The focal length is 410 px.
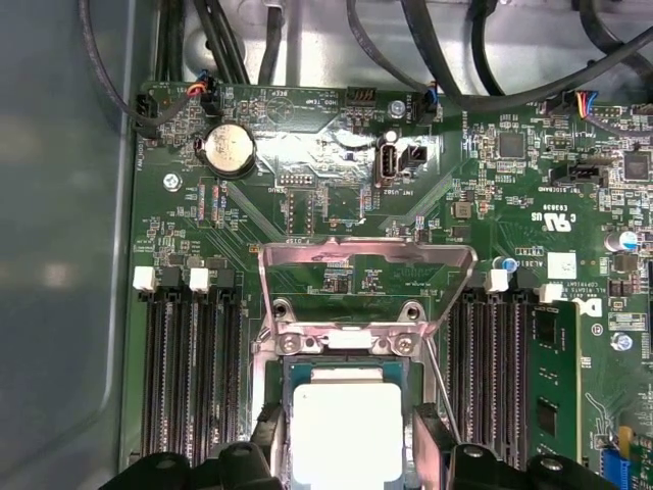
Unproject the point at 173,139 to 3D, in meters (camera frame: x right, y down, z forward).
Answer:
(-0.064, -0.047, 0.171)

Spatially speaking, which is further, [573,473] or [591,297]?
[591,297]

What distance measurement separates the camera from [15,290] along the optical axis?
0.105 metres

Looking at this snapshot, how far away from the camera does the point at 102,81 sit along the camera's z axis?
138 mm

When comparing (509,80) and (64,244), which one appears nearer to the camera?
(64,244)

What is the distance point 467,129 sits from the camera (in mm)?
179

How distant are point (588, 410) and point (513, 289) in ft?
0.222

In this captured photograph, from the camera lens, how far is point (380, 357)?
0.166 m

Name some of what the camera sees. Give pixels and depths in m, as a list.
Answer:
- cpu (347, 430): 0.160 m
- metal retention plate (366, 275): 0.172 m
- green motherboard (305, 194): 0.173 m

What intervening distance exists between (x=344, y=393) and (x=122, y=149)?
0.438 ft

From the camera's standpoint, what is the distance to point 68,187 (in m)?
0.128

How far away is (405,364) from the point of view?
16.7cm

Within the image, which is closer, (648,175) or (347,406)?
(347,406)

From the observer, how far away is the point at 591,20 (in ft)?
0.565

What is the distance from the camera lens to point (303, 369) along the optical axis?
0.163 meters

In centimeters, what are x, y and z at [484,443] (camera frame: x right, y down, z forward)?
(6.6, 8.0, 16.7)

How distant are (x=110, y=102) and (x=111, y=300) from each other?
0.252 ft

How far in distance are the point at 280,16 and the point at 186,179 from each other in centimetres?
9.2
